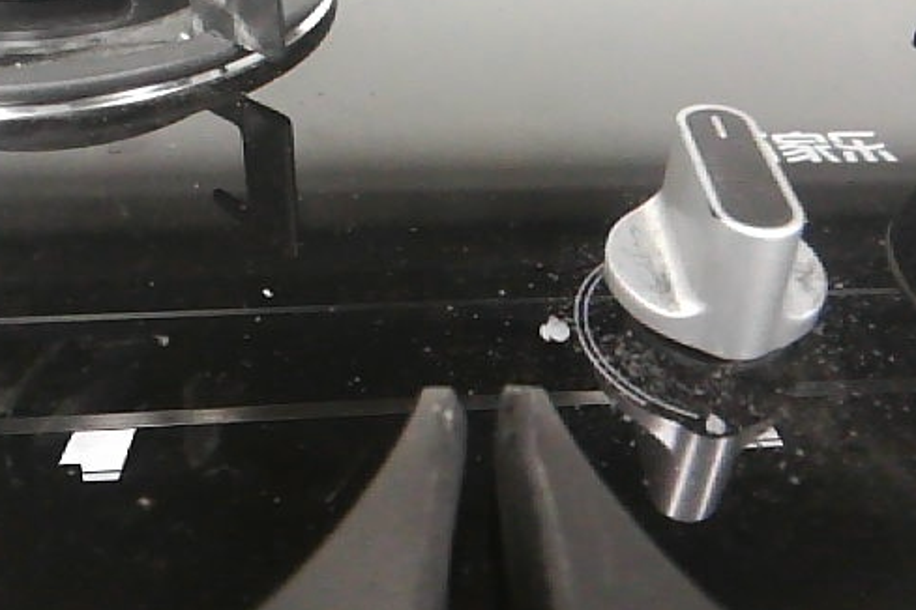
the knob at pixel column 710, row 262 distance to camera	6.5 in
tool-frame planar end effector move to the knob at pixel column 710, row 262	right by 1.6 in, then up by 0.1 in
